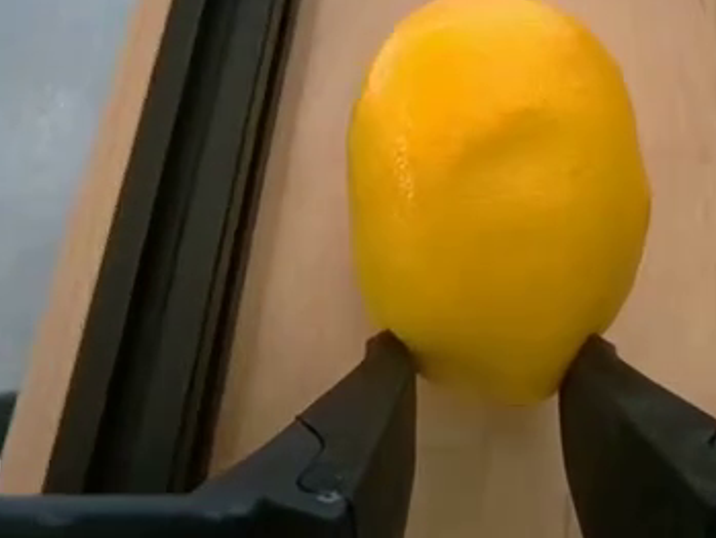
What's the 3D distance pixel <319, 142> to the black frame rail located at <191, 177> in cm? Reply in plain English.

Taking depth into account, pixel <319, 142> and the black frame rail located at <191, 177> are 3.0 cm apart.

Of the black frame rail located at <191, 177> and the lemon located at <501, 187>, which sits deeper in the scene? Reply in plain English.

Of the black frame rail located at <191, 177> and the lemon located at <501, 187>, the one farther from the camera is the black frame rail.

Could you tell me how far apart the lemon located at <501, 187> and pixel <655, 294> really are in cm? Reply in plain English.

Pixel <655, 294> lies at a distance from the lemon located at <501, 187> of about 6.5 cm.

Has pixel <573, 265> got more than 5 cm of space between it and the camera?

Yes.

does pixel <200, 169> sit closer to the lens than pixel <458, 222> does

No.

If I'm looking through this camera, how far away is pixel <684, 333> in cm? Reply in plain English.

The distance between the lens and pixel <684, 333> is 12.7 cm.

